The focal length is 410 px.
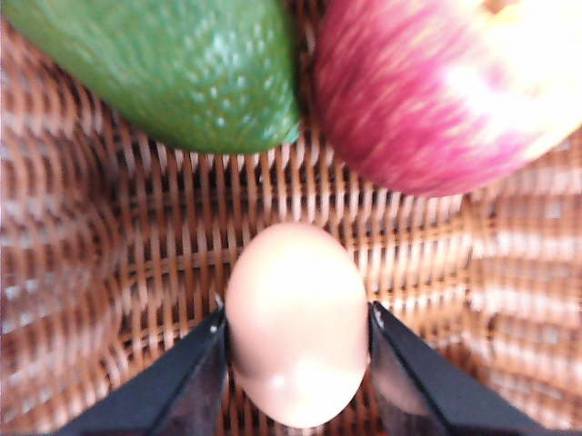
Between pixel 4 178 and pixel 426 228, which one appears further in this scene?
pixel 426 228

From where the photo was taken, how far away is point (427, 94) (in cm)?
8.4

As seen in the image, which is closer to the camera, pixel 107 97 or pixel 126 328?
pixel 107 97

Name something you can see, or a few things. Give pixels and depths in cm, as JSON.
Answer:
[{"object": "egg", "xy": [297, 322], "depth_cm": 11.0}]

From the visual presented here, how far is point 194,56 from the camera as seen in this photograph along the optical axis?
0.091m

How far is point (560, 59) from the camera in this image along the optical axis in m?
0.083

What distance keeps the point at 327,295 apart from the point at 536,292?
3.11 inches

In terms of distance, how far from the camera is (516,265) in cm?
14.7

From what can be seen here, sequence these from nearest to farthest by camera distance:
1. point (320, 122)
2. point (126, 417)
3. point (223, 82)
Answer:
point (126, 417) → point (223, 82) → point (320, 122)

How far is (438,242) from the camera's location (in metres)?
0.160

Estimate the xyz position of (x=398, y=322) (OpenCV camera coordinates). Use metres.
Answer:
(0.026, 0.028, 0.110)

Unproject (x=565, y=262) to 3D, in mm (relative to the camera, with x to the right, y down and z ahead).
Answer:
(85, 15, 134)

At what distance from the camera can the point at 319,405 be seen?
0.112 metres

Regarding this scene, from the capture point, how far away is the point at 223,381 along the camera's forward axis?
0.111m

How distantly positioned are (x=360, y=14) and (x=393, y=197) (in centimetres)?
7.9

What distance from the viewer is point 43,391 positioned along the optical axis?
0.109 metres

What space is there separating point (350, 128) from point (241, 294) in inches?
2.11

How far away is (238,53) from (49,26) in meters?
0.039
